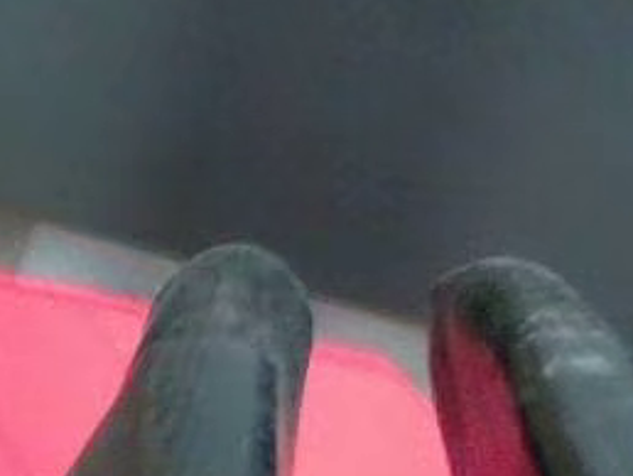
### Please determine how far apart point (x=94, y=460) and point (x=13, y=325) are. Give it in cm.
Somewhere around 27.7 cm.

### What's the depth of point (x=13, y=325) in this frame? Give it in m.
Close to 0.327 m.

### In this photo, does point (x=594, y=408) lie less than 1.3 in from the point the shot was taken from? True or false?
False.

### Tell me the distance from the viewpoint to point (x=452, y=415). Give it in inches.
The camera is 3.5 in from point (x=452, y=415).

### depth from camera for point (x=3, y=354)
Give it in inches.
About 12.5 in from the camera.

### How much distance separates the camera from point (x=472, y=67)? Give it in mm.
Roughly 544 mm.

